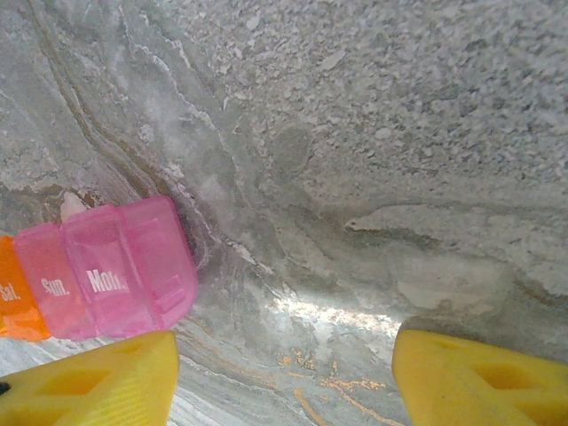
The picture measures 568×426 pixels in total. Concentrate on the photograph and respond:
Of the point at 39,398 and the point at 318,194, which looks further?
the point at 318,194

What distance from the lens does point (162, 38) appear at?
0.320 feet

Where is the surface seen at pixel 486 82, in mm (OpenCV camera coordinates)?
(40, -26, 68)

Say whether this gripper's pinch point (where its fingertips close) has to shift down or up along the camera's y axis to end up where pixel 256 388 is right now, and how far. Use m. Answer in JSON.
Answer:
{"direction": "down", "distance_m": 0.025}

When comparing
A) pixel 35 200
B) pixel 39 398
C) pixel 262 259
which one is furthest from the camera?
pixel 35 200

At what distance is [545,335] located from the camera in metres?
0.076

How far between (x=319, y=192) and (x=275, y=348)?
54mm

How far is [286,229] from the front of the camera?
0.097 meters

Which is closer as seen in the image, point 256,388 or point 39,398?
point 39,398

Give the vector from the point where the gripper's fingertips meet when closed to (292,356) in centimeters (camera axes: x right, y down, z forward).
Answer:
(0.1, 0.9, 1.5)

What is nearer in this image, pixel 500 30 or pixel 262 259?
pixel 500 30

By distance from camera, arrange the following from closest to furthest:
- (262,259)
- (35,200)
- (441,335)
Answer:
(441,335)
(262,259)
(35,200)

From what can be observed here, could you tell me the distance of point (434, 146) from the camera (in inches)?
2.97

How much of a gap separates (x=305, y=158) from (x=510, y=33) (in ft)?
0.160

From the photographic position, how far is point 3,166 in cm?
14.8

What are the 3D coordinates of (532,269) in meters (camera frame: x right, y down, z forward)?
(0.053, 0.012, 0.074)

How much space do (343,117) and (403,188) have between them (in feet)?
0.071

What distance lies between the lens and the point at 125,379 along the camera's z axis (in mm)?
66

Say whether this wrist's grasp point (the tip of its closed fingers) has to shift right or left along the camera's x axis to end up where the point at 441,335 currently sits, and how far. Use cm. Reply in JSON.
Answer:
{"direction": "right", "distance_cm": 3.6}

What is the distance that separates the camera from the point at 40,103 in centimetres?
12.7

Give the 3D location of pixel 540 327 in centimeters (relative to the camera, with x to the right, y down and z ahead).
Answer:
(5.7, 2.5, 7.6)

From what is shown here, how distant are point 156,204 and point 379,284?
68 millimetres

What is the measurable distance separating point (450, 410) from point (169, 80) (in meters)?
0.106

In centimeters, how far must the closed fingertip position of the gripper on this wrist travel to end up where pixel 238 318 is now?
2.6

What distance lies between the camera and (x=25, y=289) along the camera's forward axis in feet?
0.379

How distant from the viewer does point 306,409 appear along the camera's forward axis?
0.112 m

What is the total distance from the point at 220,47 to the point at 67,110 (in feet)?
0.224
